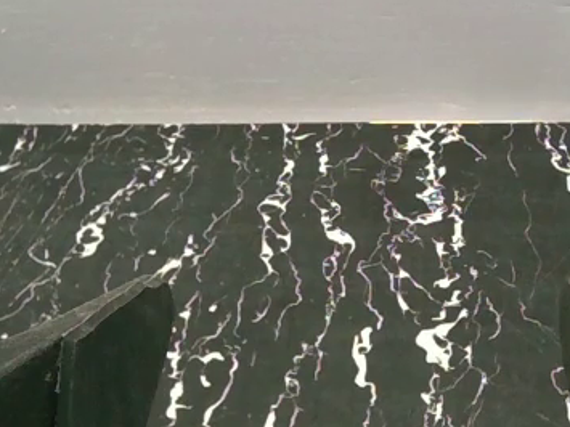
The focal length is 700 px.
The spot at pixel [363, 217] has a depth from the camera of 24.0 inches.
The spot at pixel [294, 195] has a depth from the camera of 25.4 inches.
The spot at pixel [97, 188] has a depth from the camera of 27.2 inches.
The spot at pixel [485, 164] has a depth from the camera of 25.4 inches.
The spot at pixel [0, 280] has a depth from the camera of 24.0 inches.
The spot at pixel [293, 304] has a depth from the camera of 21.4 inches.
